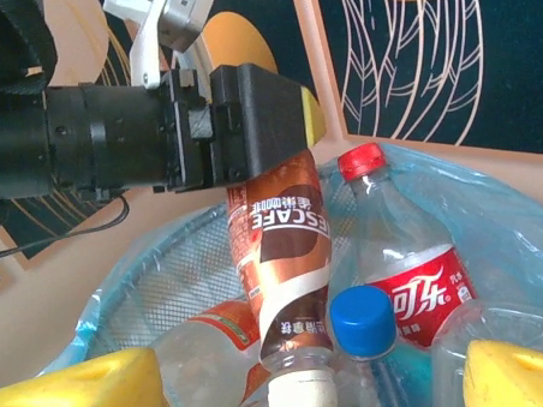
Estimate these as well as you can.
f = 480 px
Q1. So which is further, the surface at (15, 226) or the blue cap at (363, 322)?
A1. The surface at (15, 226) is deeper.

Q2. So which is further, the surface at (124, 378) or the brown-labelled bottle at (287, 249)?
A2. The brown-labelled bottle at (287, 249) is deeper.

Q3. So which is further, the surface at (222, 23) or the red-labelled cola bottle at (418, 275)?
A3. The surface at (222, 23) is deeper.

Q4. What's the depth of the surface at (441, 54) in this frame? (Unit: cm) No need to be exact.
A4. The surface at (441, 54) sits about 56 cm away.

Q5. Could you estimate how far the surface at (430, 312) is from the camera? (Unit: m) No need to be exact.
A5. Its depth is about 0.27 m.

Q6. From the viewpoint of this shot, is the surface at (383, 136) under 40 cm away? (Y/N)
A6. N.

